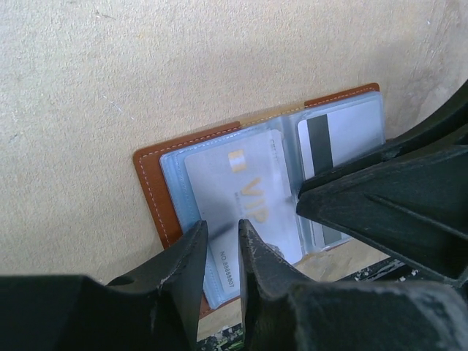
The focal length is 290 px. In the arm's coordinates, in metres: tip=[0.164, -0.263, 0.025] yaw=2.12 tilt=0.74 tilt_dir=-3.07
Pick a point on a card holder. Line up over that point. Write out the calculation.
Card holder: pixel (283, 120)
Where the gripper would land: (218, 222)
Gap right in the picture ≈ 0.038 m
Gap up in the picture ≈ 0.054 m
Picture right, in the arm's axes = (cos(yaw), sin(yaw)) = (cos(2.12), sin(2.12)) = (-0.522, 0.853)
Picture up, in the arm's axes = (-sin(yaw), cos(yaw)) = (-0.853, -0.522)
Move = gap right × picture right + gap up × picture up = 0.038 × (-0.522, 0.853) + 0.054 × (-0.853, -0.522) = (-0.066, 0.004) m
New position = tip + move = (0.164, -0.263) + (-0.066, 0.004) = (0.098, -0.259) m
Distance to move = √((-0.066)² + 0.004²) = 0.066 m
Lined up already (within 0.02 m)? 0.066 ≥ 0.02, so no
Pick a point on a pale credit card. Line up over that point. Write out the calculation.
Pale credit card: pixel (239, 180)
Where the gripper would land: (218, 222)
Gap right in the picture ≈ 0.012 m
Gap up in the picture ≈ 0.022 m
Picture right, in the arm's axes = (cos(yaw), sin(yaw)) = (cos(2.12), sin(2.12)) = (-0.522, 0.853)
Picture up, in the arm's axes = (-sin(yaw), cos(yaw)) = (-0.853, -0.522)
Move = gap right × picture right + gap up × picture up = 0.012 × (-0.522, 0.853) + 0.022 × (-0.853, -0.522) = (-0.025, -0.001) m
New position = tip + move = (0.164, -0.263) + (-0.025, -0.001) = (0.139, -0.264) m
Distance to move = √((-0.025)² + (-0.001)²) = 0.025 m
Lined up already (within 0.02 m)? 0.025 ≥ 0.02, so no
